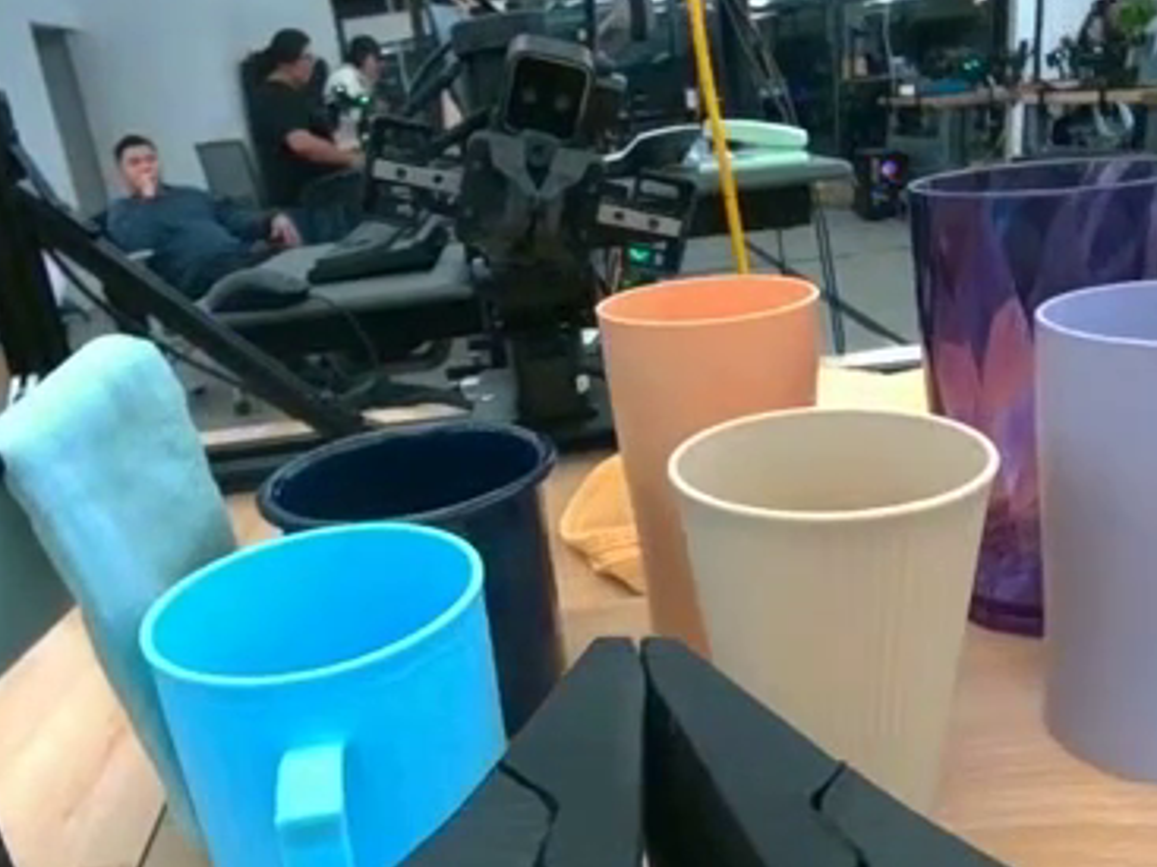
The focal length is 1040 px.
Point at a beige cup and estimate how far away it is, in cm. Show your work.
Location: (830, 562)
Edge pixels: (691, 568), (967, 620)
Apparent size = √((967 - 691)² + (620 - 568)²) = 281 px
Real size ≈ 6.9 cm
Distance from the camera = focal length × real size / apparent size = 1040 × 6.9 / 281 = 25.5 cm
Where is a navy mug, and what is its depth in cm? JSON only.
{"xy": [452, 477], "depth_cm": 39.3}
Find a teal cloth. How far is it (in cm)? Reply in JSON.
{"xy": [96, 524], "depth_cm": 28.6}
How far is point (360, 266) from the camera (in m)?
1.324
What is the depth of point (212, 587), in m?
0.287
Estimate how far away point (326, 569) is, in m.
0.303
